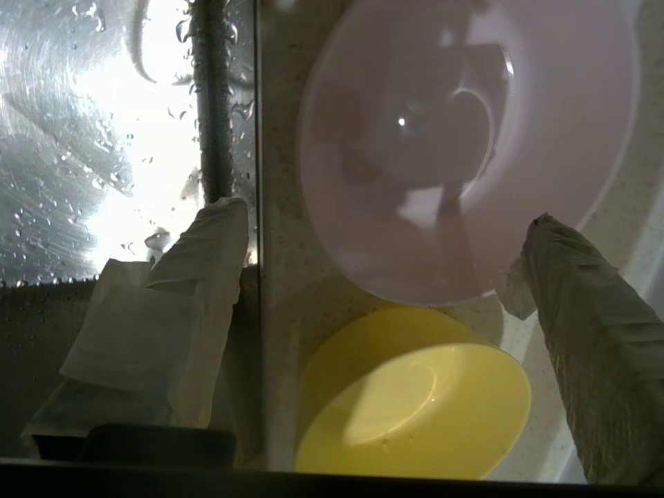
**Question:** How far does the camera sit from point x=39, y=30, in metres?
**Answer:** 0.294 m

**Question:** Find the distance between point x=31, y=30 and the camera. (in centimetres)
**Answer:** 29.3 cm

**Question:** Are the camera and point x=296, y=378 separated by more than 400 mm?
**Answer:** No

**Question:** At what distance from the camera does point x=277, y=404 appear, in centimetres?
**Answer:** 24.5 cm

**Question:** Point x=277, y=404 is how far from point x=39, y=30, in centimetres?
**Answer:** 28.2 cm

